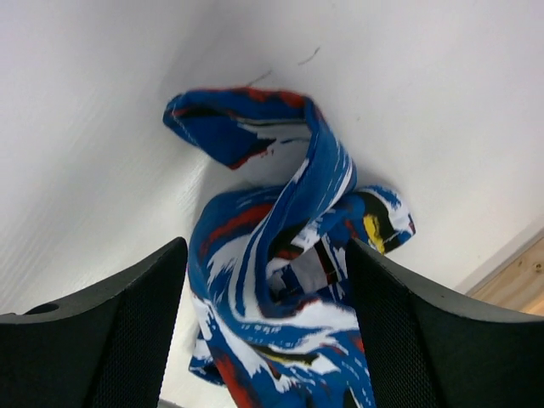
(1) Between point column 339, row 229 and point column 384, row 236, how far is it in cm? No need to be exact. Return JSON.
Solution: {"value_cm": 5}
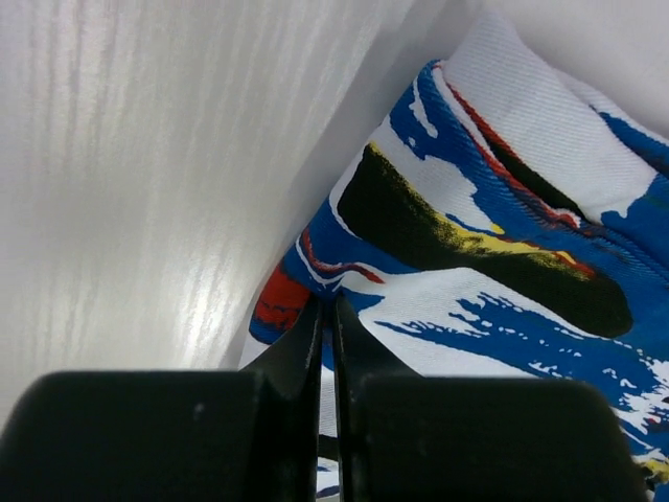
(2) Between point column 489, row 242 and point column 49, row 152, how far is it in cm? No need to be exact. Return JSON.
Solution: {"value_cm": 13}
